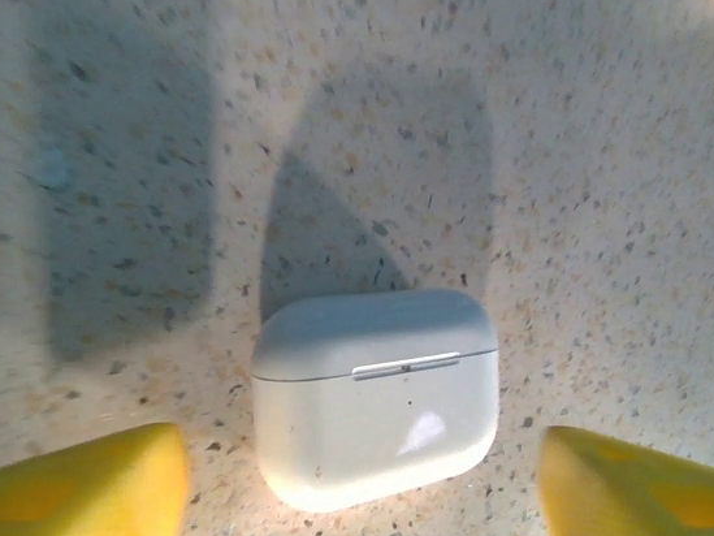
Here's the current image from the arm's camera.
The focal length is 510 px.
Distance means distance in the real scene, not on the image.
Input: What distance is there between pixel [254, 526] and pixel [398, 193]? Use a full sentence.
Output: Taking depth into account, pixel [254, 526] and pixel [398, 193] are 86mm apart.
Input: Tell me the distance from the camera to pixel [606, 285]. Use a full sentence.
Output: The depth of pixel [606, 285] is 166mm.
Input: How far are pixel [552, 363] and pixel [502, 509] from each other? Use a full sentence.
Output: The straight-line distance between pixel [552, 363] and pixel [502, 509] is 45mm.
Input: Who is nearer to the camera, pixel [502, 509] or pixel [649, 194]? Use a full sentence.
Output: Weighing pixel [502, 509] against pixel [649, 194] for camera distance, the nearer is pixel [502, 509].
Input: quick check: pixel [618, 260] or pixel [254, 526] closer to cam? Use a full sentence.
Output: Of pixel [618, 260] and pixel [254, 526], the lower depth value goes to pixel [254, 526].
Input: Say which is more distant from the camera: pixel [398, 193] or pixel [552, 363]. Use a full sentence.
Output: Between pixel [398, 193] and pixel [552, 363], the greater distance from the camera belongs to pixel [552, 363].
